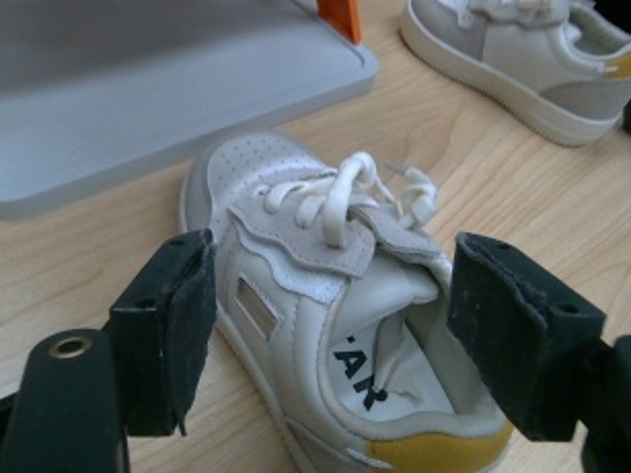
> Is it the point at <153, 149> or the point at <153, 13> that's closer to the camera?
the point at <153, 149>
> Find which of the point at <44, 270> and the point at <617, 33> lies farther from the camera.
the point at <617, 33>
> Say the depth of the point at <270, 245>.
4.9 inches
